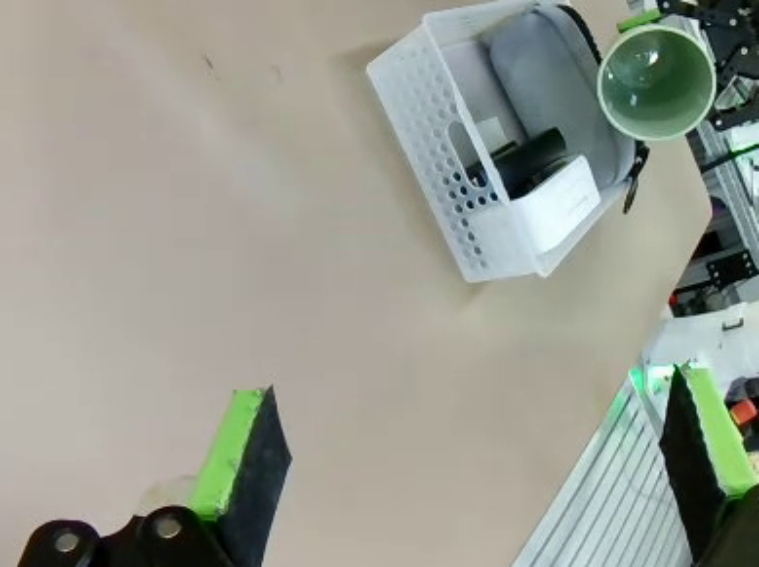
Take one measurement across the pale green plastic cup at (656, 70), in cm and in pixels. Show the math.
True size ≈ 8.7 cm
Edges: (656, 26), (656, 139)
Apparent size = 139 - 26 = 113 px
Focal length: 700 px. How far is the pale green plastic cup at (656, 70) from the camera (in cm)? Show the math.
Distance = focal length · true size / apparent size = 700 · 8.7 / 113 = 53.9 cm
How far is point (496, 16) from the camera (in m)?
0.637
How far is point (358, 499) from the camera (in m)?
0.417
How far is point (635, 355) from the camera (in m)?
0.772
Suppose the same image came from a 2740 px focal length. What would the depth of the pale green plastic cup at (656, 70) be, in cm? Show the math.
Distance = focal length · true size / apparent size = 2740 · 8.7 / 113 = 211.0 cm
